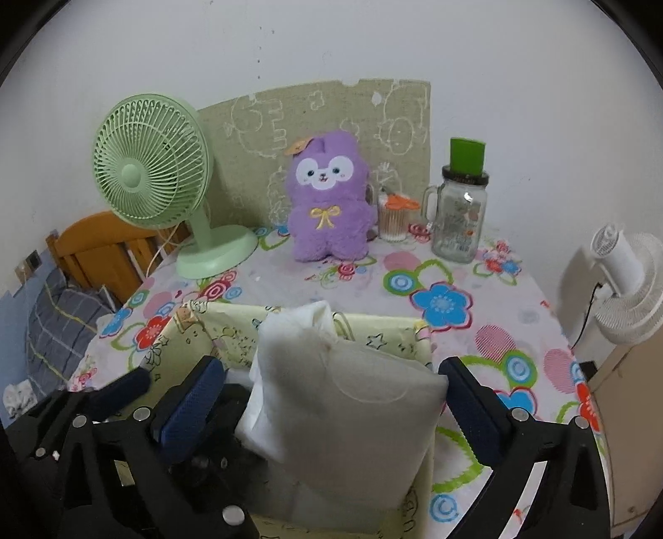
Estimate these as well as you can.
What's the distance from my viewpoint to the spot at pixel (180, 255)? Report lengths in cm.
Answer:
44.4 cm, roughly.
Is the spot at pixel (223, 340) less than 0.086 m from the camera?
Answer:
No
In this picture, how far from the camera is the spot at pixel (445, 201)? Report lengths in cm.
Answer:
The spot at pixel (445, 201) sits about 33.7 cm away.
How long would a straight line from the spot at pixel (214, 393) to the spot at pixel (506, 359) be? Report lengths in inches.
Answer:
I'd say 10.8 in.
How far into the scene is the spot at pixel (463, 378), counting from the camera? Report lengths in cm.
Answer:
It's roughly 8.4 cm from the lens.
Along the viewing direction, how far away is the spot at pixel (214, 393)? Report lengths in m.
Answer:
About 0.091 m.
